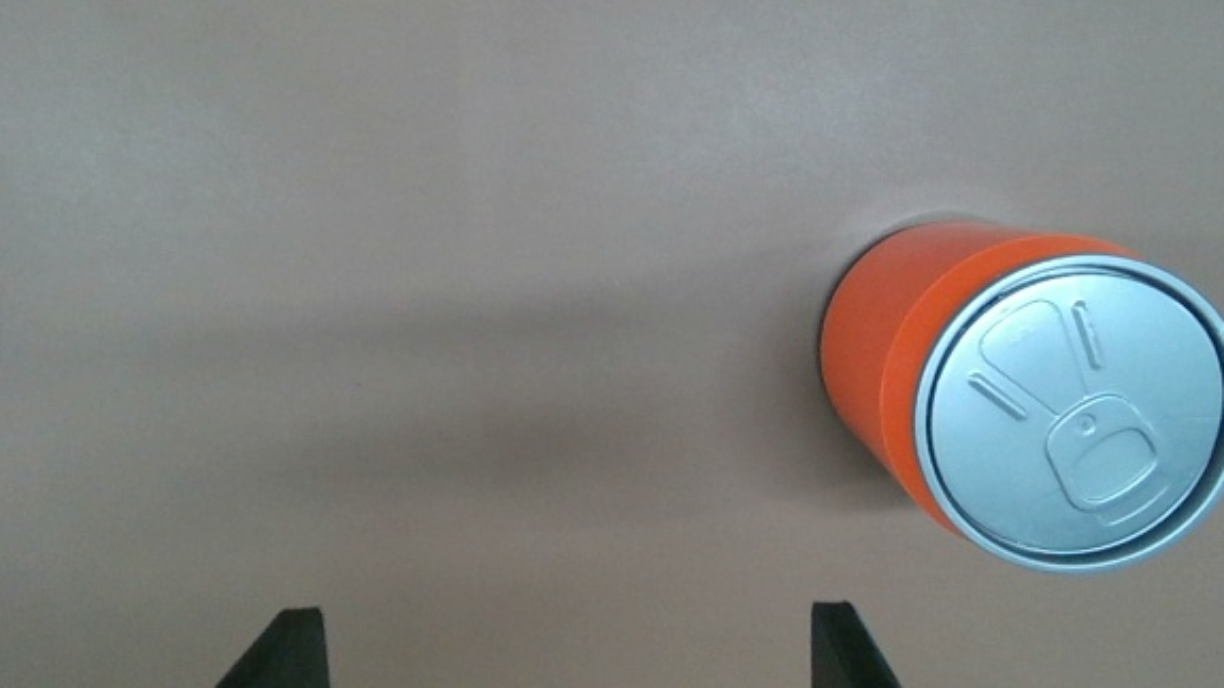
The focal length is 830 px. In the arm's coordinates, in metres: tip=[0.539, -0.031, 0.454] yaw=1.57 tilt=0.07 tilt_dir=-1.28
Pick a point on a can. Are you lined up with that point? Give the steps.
Can: pixel (1048, 388)
Going straight down, the gripper lands at: (646, 311)
Offset right in the picture ≈ 0.212 m
Offset up in the picture ≈ -0.015 m
Picture right, in the arm's axes = (cos(yaw), sin(yaw)) = (cos(1.57), sin(1.57)) = (0.001, 1.000)
Picture up, in the arm's axes = (-sin(yaw), cos(yaw)) = (-1.000, 0.001)
Move = offset right × picture right + offset up × picture up = 0.212 × (0.001, 1.000) + (-0.015) × (-1.000, 0.001) = (0.015, 0.212) m
Target = tip + move = (0.539, -0.031) + (0.015, 0.212) = (0.554, 0.181) m
Length of the move = √(0.015² + 0.212²) = 0.213 m
Lined up (within 0.02 m)? 0.213 ≥ 0.02, so no
